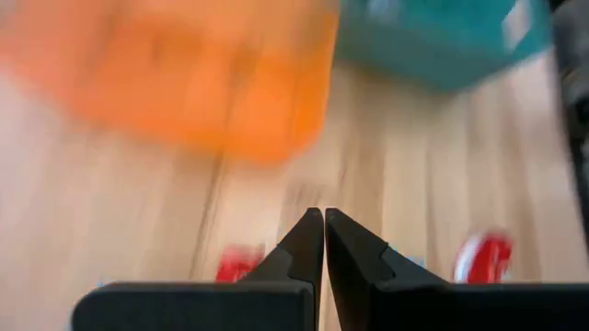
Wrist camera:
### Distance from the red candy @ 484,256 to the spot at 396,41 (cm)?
19cm

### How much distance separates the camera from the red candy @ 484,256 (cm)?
25cm

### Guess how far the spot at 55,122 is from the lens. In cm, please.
21cm

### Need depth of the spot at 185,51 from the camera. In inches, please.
10in

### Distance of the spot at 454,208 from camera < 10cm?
No

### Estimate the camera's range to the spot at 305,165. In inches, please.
10in

